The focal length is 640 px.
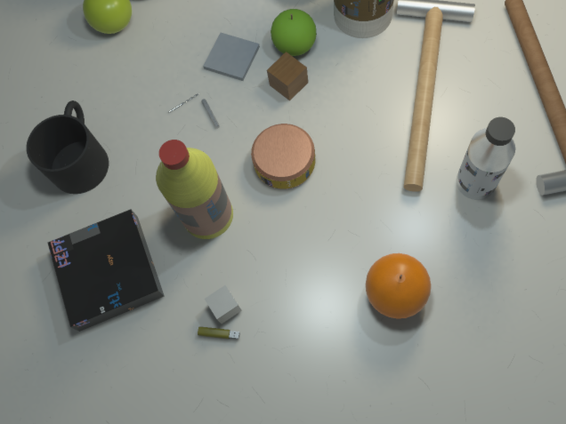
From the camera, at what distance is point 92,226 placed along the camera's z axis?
2.729 ft

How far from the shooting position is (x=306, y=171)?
0.835 m

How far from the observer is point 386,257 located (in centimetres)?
75.4

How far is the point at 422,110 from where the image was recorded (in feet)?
2.809

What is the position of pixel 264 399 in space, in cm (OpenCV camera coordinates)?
(-2.2, 22.4, 76.6)

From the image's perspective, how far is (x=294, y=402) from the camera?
76.1 centimetres

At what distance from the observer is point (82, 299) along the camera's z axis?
0.798 m

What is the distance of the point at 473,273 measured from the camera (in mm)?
797

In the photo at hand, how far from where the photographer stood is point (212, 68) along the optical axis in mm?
930

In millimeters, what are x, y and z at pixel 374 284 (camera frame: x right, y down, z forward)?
(106, 84, 742)

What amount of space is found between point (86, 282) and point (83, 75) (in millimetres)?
333

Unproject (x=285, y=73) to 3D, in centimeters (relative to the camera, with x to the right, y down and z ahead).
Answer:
(0.3, -19.2, 87.9)

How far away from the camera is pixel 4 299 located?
0.840 metres

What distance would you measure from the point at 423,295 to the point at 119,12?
0.592m

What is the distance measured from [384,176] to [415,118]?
0.090 meters

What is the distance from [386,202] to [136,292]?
340 mm
